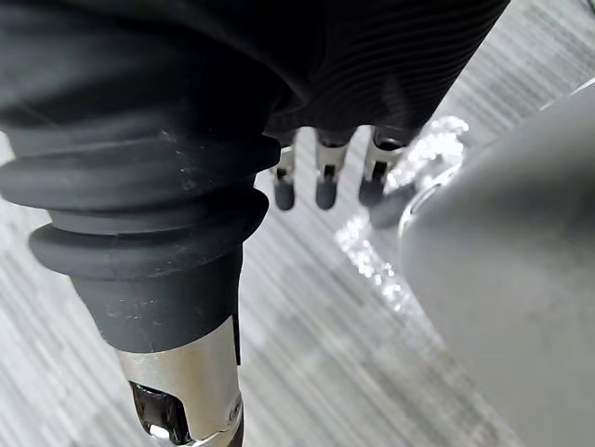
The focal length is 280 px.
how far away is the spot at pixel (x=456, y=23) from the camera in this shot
7.7 centimetres
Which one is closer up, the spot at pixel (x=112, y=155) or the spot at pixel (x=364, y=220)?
the spot at pixel (x=112, y=155)
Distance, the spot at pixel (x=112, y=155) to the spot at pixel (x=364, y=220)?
55.6 centimetres
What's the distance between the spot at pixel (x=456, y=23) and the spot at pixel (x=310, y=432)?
77.7 centimetres
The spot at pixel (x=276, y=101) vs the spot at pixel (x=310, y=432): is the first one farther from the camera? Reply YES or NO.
NO
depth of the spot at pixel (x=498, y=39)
51.3 centimetres
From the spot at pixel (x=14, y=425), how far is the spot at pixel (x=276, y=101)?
159.6 centimetres
